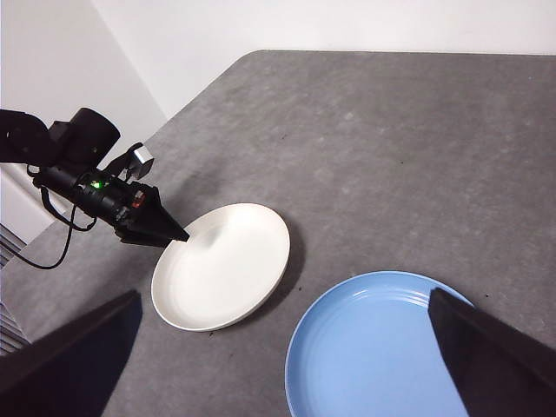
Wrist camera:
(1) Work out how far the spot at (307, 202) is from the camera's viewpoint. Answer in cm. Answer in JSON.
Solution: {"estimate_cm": 57.8}
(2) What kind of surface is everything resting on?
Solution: A plain dark grey surface
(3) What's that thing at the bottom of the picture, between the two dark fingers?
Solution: It's a round blue plate.
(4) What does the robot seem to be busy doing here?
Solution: Handling a white plate
